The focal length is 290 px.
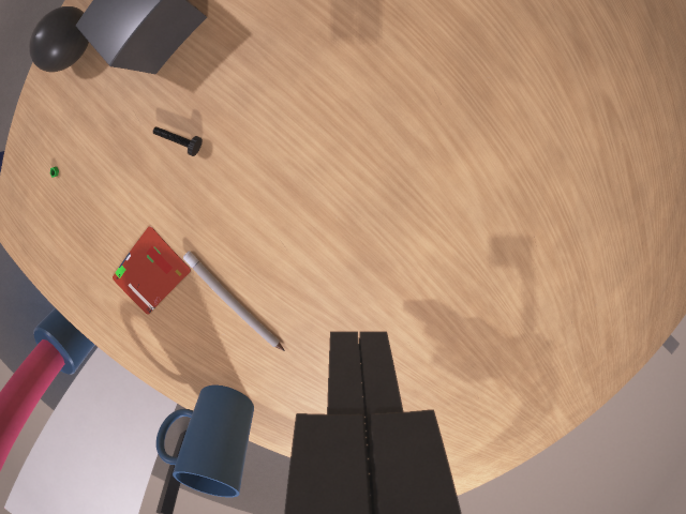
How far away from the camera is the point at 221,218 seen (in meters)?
0.205

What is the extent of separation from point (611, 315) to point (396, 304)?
1.163ft

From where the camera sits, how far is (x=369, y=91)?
17.1 cm

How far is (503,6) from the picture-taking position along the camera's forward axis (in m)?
0.137

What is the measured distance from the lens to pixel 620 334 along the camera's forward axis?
1.029ft

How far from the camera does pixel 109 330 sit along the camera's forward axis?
0.252 m

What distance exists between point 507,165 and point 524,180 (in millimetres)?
23

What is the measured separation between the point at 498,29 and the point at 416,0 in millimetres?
67

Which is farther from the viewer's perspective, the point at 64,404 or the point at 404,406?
the point at 64,404

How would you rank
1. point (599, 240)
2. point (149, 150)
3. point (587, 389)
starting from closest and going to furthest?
point (149, 150) < point (599, 240) < point (587, 389)

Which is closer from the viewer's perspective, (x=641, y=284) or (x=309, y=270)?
(x=309, y=270)

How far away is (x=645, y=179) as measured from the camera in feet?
0.651

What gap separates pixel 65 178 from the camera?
174 millimetres

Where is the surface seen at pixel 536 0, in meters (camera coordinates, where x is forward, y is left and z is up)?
(0.130, -0.160, 0.212)

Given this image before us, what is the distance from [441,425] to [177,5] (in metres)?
0.522

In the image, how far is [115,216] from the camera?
0.645 ft

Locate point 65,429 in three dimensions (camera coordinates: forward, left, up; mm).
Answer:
(700, 1271, -794)
